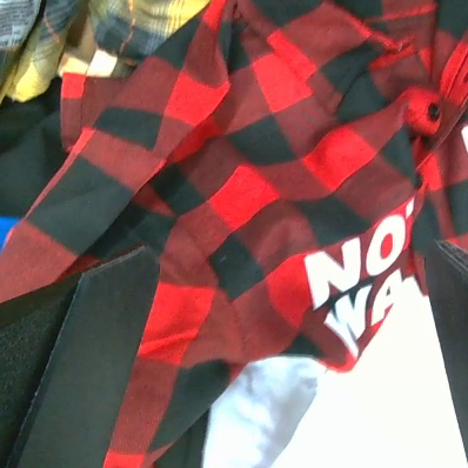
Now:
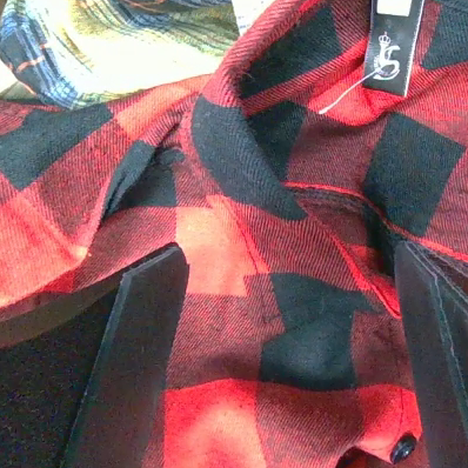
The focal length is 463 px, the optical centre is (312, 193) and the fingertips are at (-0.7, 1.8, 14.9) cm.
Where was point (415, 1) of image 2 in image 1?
out of view
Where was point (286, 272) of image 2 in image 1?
[326, 61]
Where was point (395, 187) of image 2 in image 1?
out of view
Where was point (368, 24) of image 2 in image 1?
out of view
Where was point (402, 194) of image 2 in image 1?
out of view
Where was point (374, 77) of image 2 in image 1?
out of view
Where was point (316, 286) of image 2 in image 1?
[345, 57]
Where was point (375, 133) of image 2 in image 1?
out of view
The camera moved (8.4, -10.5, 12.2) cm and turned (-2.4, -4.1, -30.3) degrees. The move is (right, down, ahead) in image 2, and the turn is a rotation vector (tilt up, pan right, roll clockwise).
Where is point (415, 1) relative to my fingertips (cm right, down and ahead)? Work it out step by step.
Same point in image 1: out of view, so can't triangulate
Depth ≈ 14.3 cm
Right of the camera = (x - centre x) * depth / focal length = (415 - 312) * 14.3 / 463 = 3.2 cm
Down from the camera = (y - centre y) * depth / focal length = (1 - 193) * 14.3 / 463 = -5.9 cm
Offset = (right, down, depth) - fingertips = (3.2, -5.9, 14.3) - (-0.7, 1.8, 14.9) = (3.9, -7.7, -0.6) cm
If I closed now, would that point be between the fingertips? no
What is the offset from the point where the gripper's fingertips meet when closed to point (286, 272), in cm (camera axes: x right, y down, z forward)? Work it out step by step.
Same point in image 1: (326, 61)
Lens distortion: small
Corrected for the turn = (326, 61) rotated by (2.4, 4.1, 30.3) degrees = (430, 74)
Parallax in y = 74 - 272 = -198 px
Pixels from centre = 74 - 193 = -119 px
Depth = (focal length * move down - pixels from centre * move ahead) / parallax = (463 * (-10.5) - (-119) * 12.2) / (-198) = (-4861.5 - (-1451.8)) / (-198) = -3409.7 / (-198) = 17.2 cm
Right of the camera = (x - centre x) * depth / focal length = (286 - 312) * 17.2 / 463 = -1.0 cm
Down from the camera = (y - centre y) * depth / focal length = (272 - 193) * 17.2 / 463 = 2.9 cm
Offset = (right, down, depth) - fingertips = (-1.0, 2.9, 17.2) - (-0.7, 1.8, 14.9) = (-0.3, 1.1, 2.3) cm
If I closed now, would that point be between the fingertips? no
